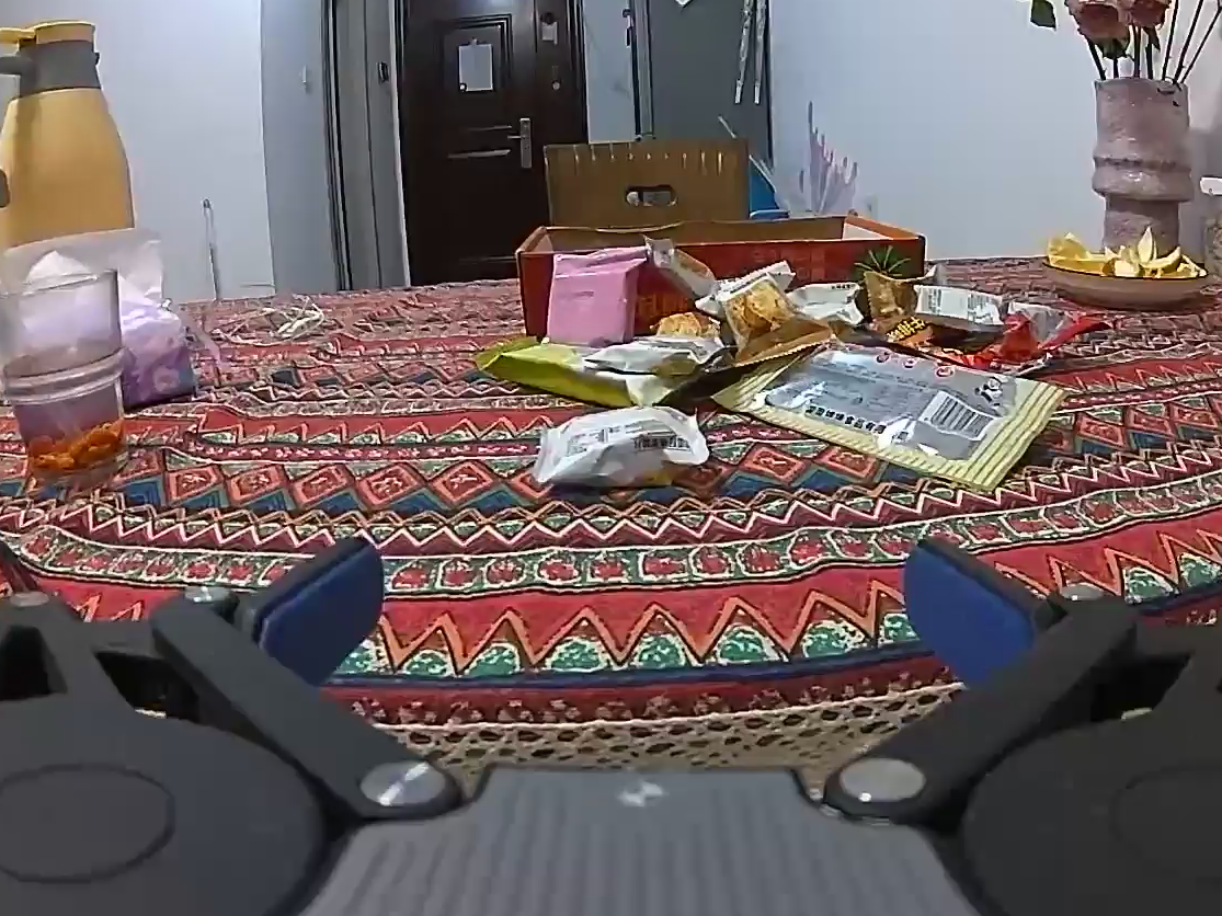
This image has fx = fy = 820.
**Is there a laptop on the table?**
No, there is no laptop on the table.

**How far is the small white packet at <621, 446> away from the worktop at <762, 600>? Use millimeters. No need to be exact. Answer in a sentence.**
The 3D distance between the small white packet at <621, 446> and the worktop at <762, 600> comes to 111 mm.

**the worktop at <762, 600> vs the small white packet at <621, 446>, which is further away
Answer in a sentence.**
Comparing how far the worktop at <762, 600> and the small white packet at <621, 446> are from the camera, the farther is the small white packet.

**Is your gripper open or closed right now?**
My gripper is open.

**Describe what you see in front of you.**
A table with a colourful patterned cloth holds assorted snack packets, a red box, a plastic cup, a yellow jug and a vase of flowers, with a dark door in the background.

